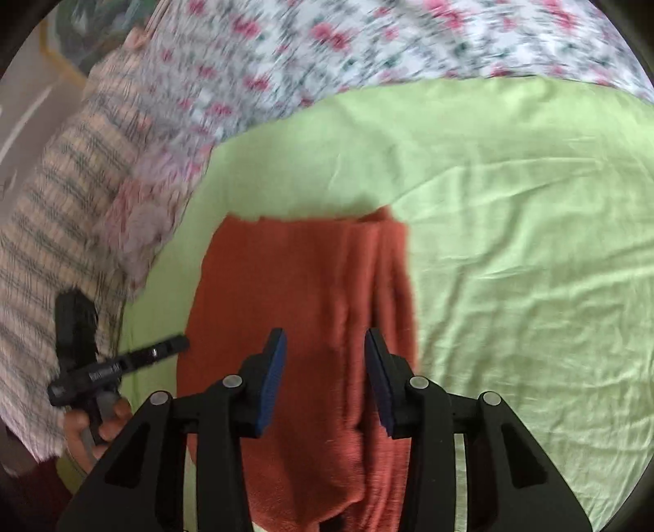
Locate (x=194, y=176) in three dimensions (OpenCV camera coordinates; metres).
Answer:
(-0.325, -0.235, 0.544)

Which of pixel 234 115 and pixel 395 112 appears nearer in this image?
pixel 395 112

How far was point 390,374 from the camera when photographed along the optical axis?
0.278ft

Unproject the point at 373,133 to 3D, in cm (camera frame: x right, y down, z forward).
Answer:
(6.3, -17.2, 27.9)

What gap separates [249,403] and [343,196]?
0.816ft

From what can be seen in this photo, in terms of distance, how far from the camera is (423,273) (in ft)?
0.683

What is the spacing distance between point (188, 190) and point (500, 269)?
649 millimetres

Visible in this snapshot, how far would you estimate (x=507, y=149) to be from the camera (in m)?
0.182

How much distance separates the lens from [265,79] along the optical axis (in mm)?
299

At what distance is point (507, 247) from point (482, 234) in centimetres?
2.6

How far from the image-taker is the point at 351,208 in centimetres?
26.7

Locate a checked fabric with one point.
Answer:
(53, 213)

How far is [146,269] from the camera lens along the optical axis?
0.543m

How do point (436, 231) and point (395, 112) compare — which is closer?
point (436, 231)

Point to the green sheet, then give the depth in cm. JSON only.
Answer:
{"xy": [510, 245], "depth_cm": 17.2}

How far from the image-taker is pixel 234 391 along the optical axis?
7.3 centimetres

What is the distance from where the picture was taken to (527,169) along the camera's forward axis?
0.543ft

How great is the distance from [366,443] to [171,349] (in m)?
0.189

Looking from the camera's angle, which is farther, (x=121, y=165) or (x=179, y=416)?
(x=121, y=165)
